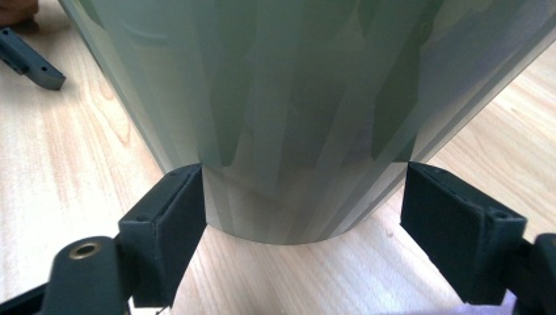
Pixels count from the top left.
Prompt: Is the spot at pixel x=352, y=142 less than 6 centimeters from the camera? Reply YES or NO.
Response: NO

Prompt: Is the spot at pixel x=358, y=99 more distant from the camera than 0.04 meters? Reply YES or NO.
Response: YES

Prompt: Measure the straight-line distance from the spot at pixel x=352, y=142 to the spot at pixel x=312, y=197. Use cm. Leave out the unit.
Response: 3.3

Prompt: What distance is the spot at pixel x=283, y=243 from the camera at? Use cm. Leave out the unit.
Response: 14.9

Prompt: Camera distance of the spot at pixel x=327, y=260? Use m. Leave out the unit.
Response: 0.148

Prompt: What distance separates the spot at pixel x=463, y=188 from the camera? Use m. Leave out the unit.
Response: 0.075

